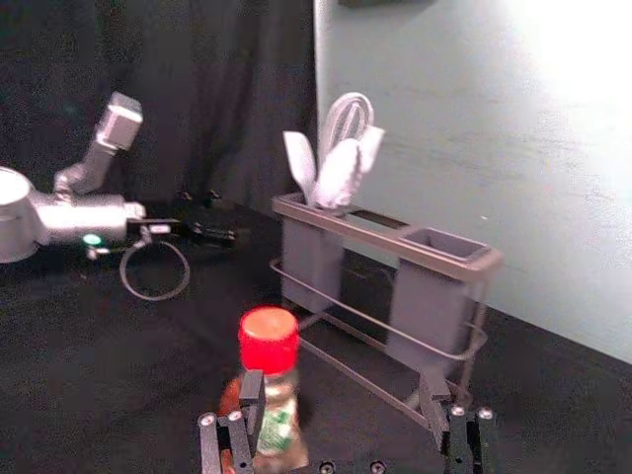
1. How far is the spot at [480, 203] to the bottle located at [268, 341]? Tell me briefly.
Just about 75.3cm.
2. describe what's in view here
A gripper's jaws are near a red-capped bottle on a dark surface, with a utensil holder behind it and a robot arm off to the left.
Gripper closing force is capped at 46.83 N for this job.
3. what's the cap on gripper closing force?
The closing force cap is 46.83 N.
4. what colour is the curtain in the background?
The curtain is black.
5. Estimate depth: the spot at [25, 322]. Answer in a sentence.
Its depth is about 47.0cm.
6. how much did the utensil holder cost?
Can't tell from the photo.
